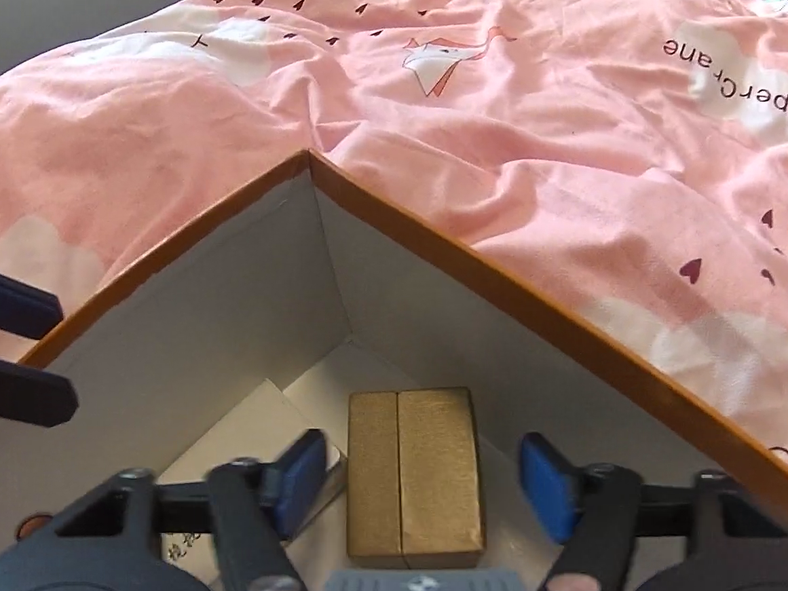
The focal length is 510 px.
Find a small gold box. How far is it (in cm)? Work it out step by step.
Pixel: (413, 444)
Endpoints: (348, 480), (479, 477)
Apparent size = sqrt((479 - 348)**2 + (480 - 477)**2) = 131 px
Real size ~ 4.3 cm
Depth = focal length * real size / apparent size = 510 * 4.3 / 131 = 16.7 cm
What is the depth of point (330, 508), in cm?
20.9
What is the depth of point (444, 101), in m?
0.355
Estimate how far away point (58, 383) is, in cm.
11.3
